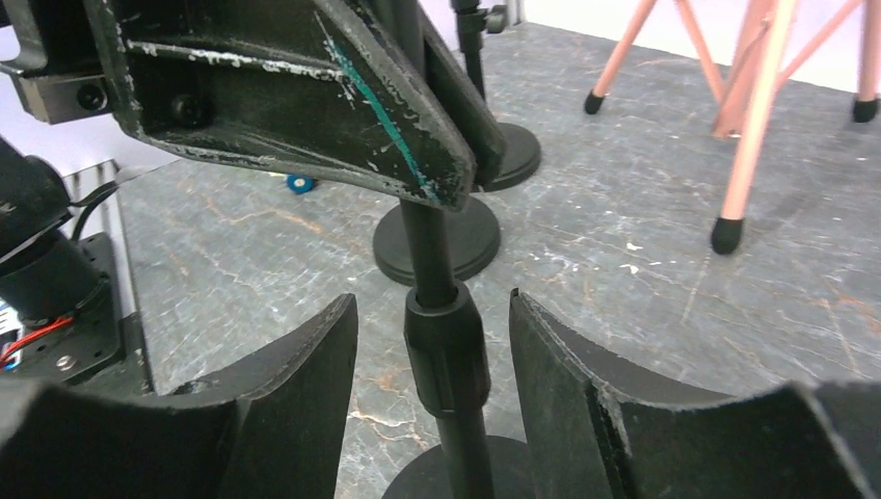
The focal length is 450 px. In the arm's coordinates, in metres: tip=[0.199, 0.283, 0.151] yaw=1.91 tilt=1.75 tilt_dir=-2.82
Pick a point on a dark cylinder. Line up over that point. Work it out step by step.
Dark cylinder: at (50, 278)
Where the gripper would land: (433, 301)
Gap right in the image ≈ -0.323 m
Gap up in the image ≈ 0.152 m
Image right, in the arm's axes = (cos(yaw), sin(yaw)) = (cos(1.91), sin(1.91)) = (-0.333, 0.943)
Image up, in the arm's axes = (-sin(yaw), cos(yaw)) = (-0.943, -0.333)
Move = gap right × image right + gap up × image up = -0.323 × (-0.333, 0.943) + 0.152 × (-0.943, -0.333) = (-0.036, -0.355) m
New position = tip + move = (0.199, 0.283) + (-0.036, -0.355) = (0.163, -0.072) m
Length of the move = √((-0.036)² + (-0.355)²) = 0.357 m
Lined up to begin with (within 0.02 m)? 0.357 ≥ 0.02, so no
